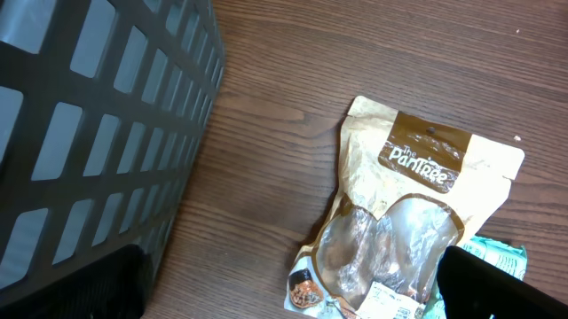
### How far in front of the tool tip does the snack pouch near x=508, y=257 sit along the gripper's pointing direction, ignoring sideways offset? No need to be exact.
13cm

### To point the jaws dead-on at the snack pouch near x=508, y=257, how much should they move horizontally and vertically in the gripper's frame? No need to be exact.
21cm right, 12cm down

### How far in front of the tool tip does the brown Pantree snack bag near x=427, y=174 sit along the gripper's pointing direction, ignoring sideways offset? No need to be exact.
16cm

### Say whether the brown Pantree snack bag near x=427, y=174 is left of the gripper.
no

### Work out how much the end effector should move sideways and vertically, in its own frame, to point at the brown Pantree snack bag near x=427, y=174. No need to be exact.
13cm right, 5cm down

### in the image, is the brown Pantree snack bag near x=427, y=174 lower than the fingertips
no

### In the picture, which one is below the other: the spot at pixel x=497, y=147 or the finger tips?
the finger tips

